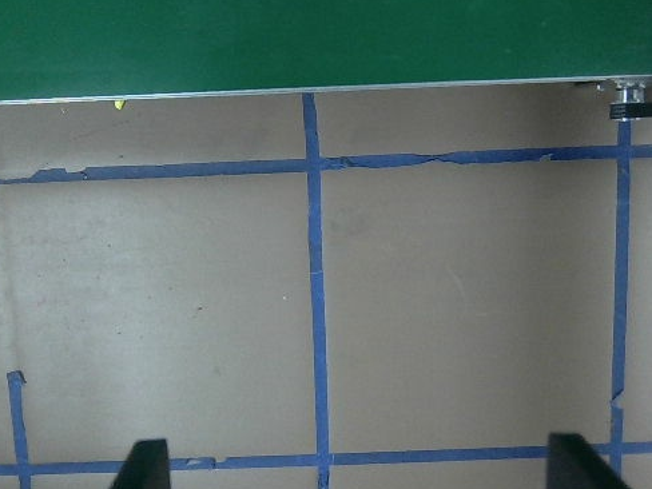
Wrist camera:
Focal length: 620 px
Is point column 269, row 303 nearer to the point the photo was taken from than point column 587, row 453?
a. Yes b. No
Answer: b. No
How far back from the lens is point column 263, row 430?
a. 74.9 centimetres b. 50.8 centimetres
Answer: b. 50.8 centimetres
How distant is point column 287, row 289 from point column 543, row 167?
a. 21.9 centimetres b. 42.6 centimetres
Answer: a. 21.9 centimetres
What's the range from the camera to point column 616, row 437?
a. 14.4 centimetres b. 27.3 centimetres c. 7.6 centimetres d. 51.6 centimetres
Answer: d. 51.6 centimetres
